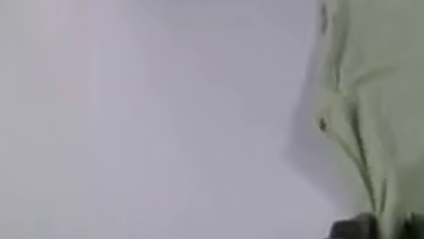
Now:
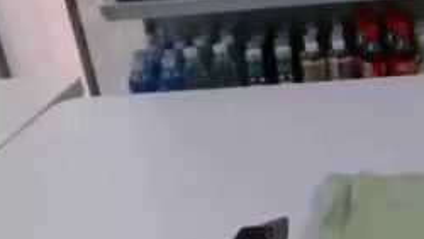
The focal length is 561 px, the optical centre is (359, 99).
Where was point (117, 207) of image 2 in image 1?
[69, 30]
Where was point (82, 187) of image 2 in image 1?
[40, 17]
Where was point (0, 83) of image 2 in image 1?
out of view
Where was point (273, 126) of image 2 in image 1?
out of view
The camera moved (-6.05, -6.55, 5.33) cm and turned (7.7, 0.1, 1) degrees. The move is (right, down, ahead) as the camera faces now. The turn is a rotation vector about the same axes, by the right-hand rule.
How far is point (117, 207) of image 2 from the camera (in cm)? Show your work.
Match in image 1: (69, 30)
Lens distortion: small
Corrected for the turn = (69, 30) rotated by (-7.7, -0.1, -1) degrees = (69, 111)
Disparity in y = 111 - 207 = -96 px
Pixels from centre = 111 - 99 = 12 px
Depth = (focal length * move down - pixels from centre * move ahead) / disparity = (561 * (-6.55) - 12 * 5.33) / (-96) = (-3674.55 - 63.96) / (-96) = -3738.51 / (-96) = 38.9 cm
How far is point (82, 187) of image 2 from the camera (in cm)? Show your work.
Match in image 1: (40, 17)
Lens distortion: small
Corrected for the turn = (40, 17) rotated by (-7.7, -0.1, -1) degrees = (41, 98)
Disparity in y = 98 - 187 = -89 px
Pixels from centre = 98 - 99 = -1 px
Depth = (focal length * move down - pixels from centre * move ahead) / disparity = (561 * (-6.55) - (-1) * 5.33) / (-89) = (-3674.55 - (-5.33)) / (-89) = -3669.22 / (-89) = 41.2 cm
